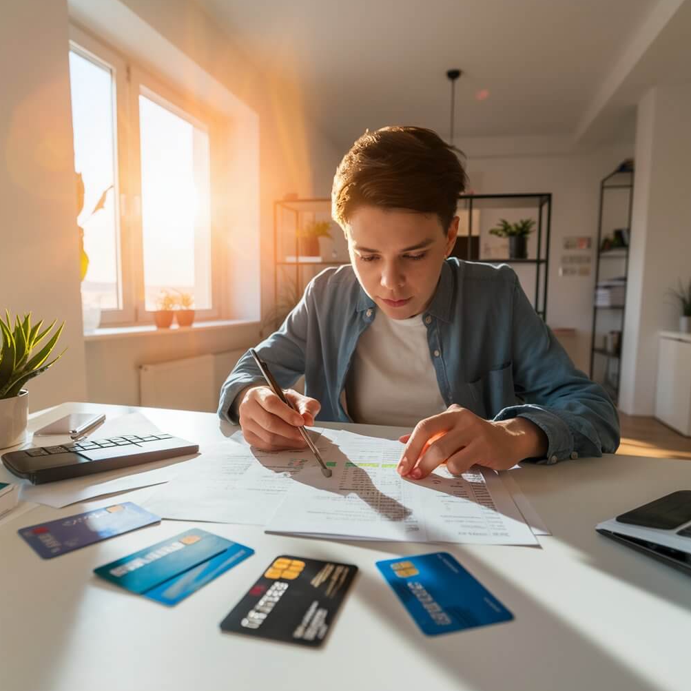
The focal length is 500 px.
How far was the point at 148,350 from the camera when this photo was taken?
2365 millimetres

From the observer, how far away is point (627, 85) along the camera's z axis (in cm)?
351

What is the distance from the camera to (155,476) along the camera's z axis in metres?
0.69

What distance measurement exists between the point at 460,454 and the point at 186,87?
9.88 feet

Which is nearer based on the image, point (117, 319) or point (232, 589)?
point (232, 589)

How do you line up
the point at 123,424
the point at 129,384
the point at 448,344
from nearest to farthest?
1. the point at 123,424
2. the point at 448,344
3. the point at 129,384

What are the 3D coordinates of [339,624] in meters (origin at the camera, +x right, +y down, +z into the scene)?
(0.00, 0.21, 0.38)

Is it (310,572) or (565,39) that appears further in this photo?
(565,39)

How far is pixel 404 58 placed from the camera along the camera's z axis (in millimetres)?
3369

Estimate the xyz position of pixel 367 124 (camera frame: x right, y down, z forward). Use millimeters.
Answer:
(209, -2093, 4767)

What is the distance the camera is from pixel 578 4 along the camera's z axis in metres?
2.73

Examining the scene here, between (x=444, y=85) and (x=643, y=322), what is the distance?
236 centimetres

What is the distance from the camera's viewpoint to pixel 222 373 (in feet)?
9.59

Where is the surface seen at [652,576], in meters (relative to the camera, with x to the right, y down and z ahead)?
(0.28, 0.21, 0.45)

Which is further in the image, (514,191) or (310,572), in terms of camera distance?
(514,191)

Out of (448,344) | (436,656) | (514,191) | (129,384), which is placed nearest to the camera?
(436,656)

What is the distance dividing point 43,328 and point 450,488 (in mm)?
1533

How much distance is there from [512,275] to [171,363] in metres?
1.76

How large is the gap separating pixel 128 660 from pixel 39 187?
1.69m

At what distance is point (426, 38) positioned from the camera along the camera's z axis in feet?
10.1

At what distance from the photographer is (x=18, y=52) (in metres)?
1.53

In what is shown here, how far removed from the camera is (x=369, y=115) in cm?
449

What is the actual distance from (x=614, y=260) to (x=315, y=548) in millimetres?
5577
